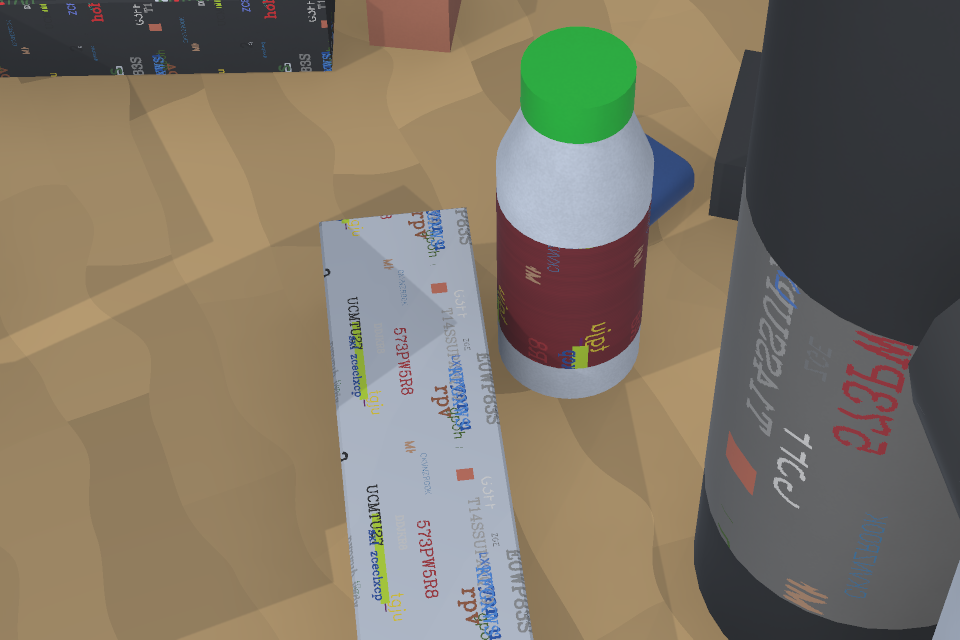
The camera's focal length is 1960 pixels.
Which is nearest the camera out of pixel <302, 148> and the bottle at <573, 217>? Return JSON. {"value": "bottle at <573, 217>"}
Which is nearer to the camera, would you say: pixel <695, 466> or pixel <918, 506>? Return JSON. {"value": "pixel <918, 506>"}
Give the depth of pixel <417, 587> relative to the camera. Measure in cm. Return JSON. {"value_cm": 50.2}
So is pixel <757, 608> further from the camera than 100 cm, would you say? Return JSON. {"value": false}
